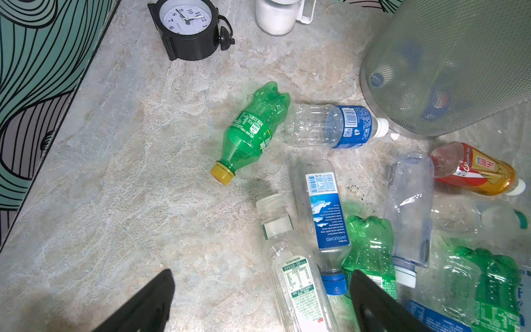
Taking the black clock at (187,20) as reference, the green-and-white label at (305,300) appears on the right side in the photo.
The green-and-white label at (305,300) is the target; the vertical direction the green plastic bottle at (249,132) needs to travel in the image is down.
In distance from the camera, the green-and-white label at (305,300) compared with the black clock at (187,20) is closer.
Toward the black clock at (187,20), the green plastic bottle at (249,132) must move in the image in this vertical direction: up.
